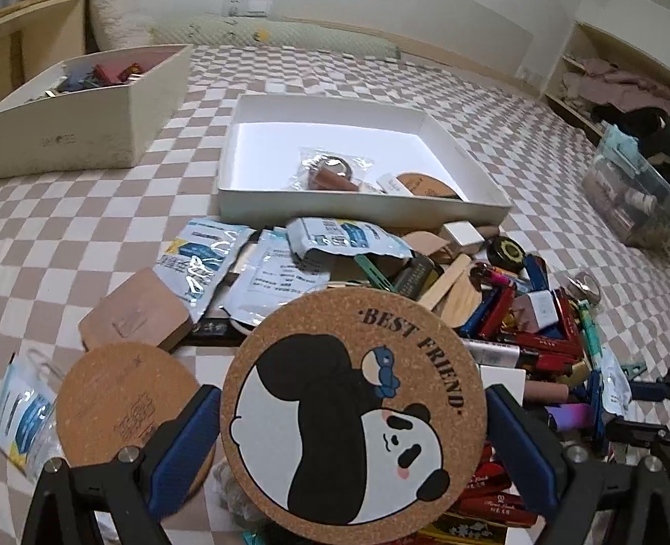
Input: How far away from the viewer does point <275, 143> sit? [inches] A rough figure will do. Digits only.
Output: 16
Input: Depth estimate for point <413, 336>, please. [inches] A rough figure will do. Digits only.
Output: 4
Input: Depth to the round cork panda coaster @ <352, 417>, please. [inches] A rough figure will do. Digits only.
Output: 4
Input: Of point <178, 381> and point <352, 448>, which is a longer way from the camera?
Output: point <178, 381>
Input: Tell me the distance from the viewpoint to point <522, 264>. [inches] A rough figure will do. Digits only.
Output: 12
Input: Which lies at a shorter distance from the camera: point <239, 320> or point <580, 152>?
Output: point <239, 320>
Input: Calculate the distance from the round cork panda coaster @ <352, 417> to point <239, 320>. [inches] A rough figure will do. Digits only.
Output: 5
